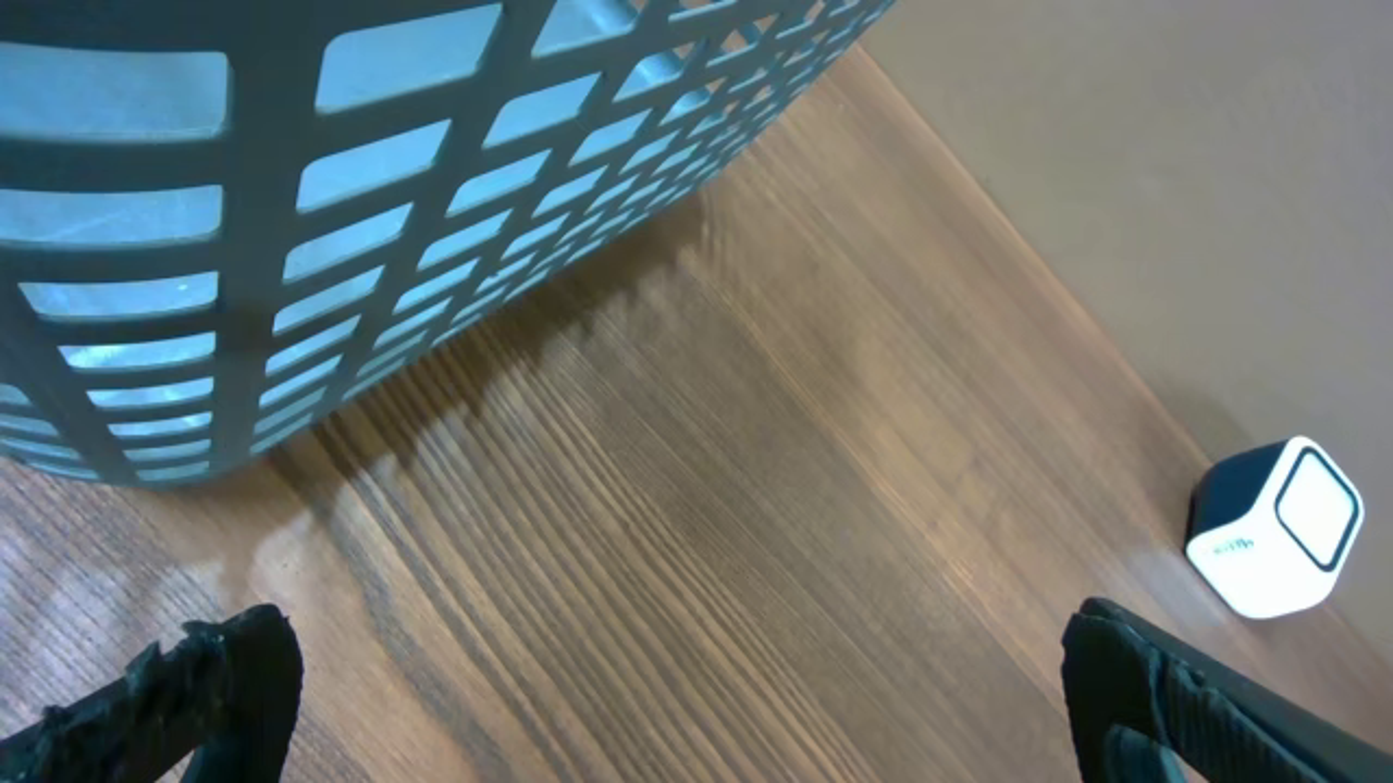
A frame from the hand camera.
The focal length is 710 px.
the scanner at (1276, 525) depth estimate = 52.7 cm
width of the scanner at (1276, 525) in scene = 14.1 cm
